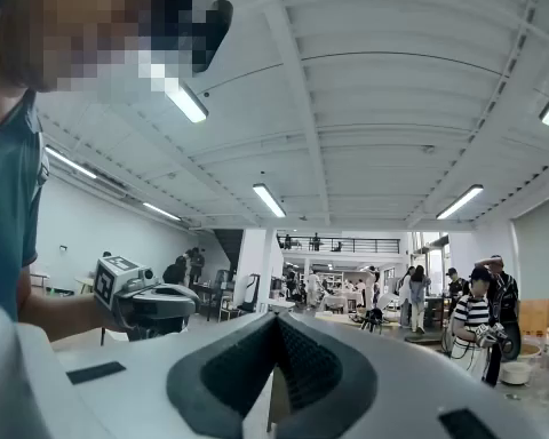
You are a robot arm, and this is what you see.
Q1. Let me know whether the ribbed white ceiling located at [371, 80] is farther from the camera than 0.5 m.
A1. Yes.

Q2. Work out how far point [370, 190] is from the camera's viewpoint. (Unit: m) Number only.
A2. 2.60

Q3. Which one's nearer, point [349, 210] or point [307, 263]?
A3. point [349, 210]

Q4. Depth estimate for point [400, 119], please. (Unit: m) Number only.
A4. 1.29

